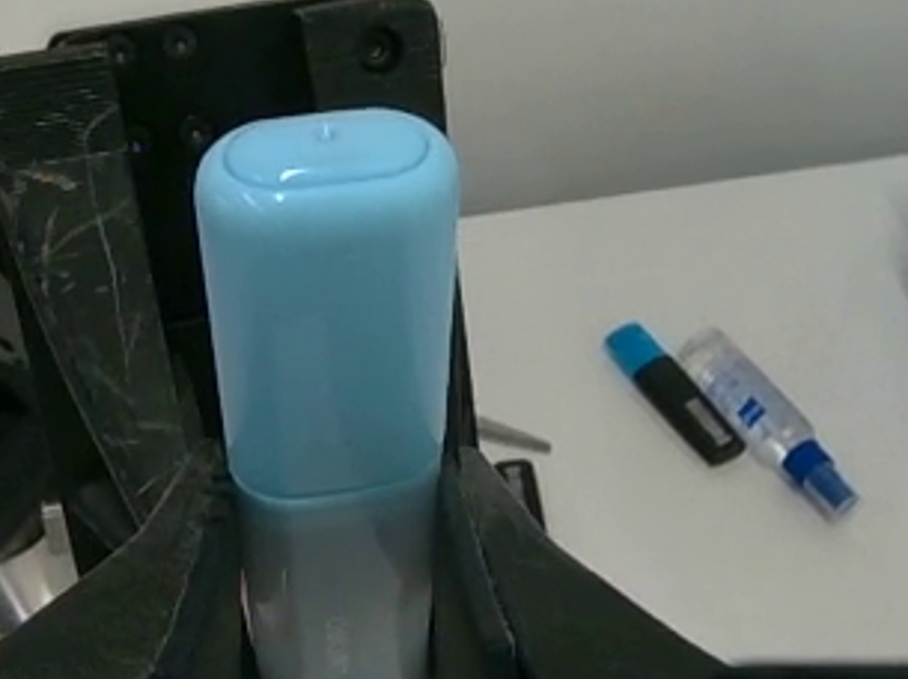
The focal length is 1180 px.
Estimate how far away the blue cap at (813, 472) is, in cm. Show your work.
Physical span ≈ 3.9 cm
Endpoints: (792, 451), (849, 508)
Span in pixels = √((849 - 792)² + (508 - 451)²) = 81 px
Depth = focal length × physical span / span in pixels = 1180 × 3.9 / 81 = 56.8 cm
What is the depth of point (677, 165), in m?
0.91
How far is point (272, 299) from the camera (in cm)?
10.3
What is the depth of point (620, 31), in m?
0.83
